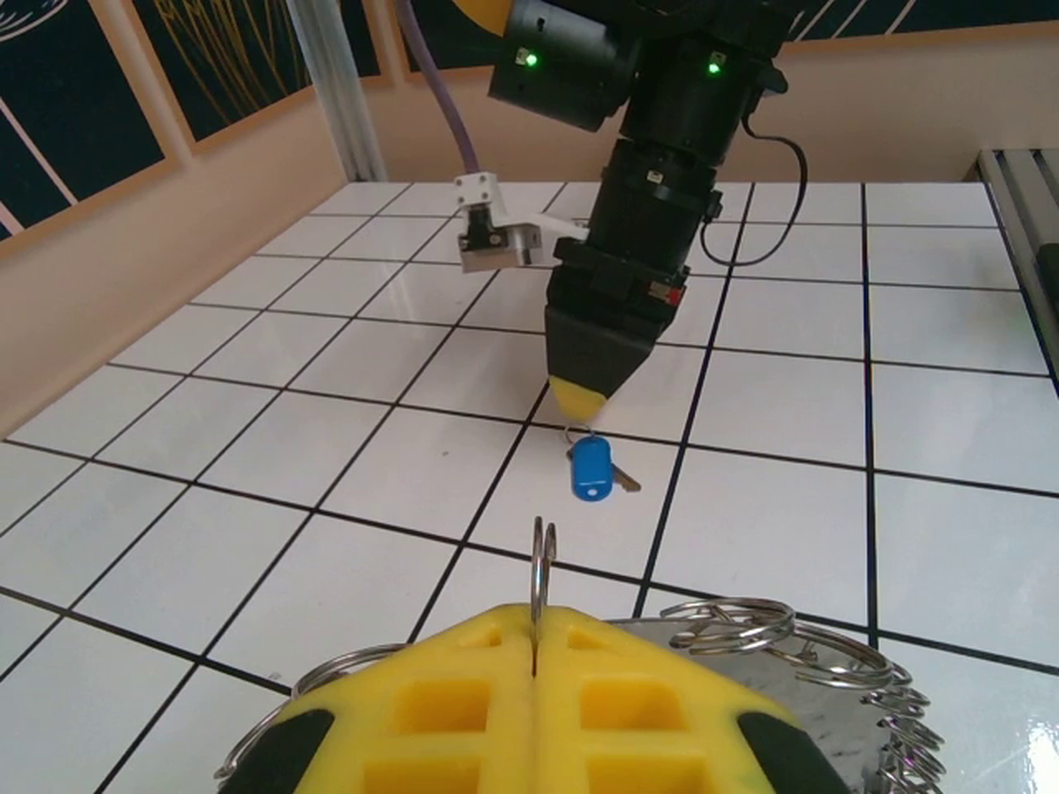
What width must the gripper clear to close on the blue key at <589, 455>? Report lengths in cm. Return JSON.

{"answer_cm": 2.4}

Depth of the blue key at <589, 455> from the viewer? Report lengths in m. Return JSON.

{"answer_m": 0.386}

